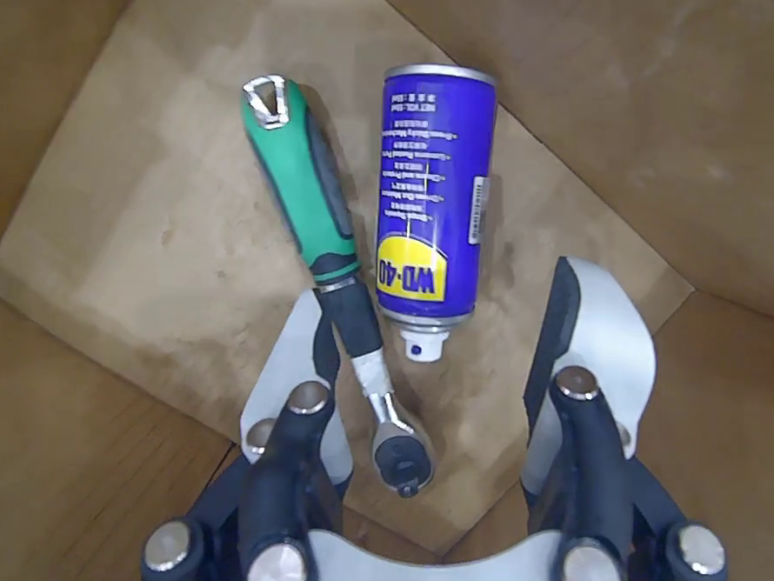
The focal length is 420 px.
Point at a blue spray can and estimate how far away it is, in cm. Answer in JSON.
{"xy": [430, 195], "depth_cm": 15.1}
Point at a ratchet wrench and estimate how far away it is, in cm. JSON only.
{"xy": [301, 177], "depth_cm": 16.6}
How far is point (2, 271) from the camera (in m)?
0.186
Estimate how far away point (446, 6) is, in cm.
13.6
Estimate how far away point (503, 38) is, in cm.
12.9
